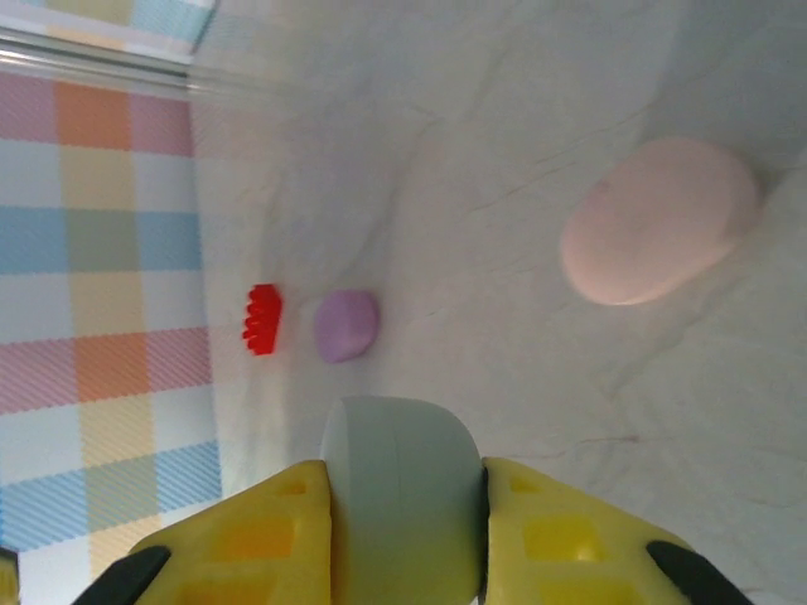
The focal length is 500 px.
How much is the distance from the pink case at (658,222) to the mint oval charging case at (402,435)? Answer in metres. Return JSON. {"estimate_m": 0.110}
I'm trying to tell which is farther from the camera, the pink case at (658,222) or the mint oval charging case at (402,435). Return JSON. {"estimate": "pink case"}
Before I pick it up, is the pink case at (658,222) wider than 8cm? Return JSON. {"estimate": false}
